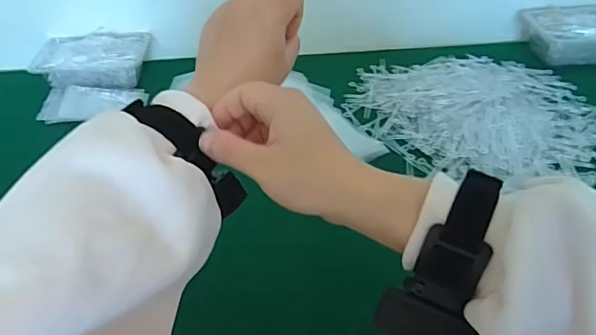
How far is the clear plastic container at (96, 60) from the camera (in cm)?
81.3
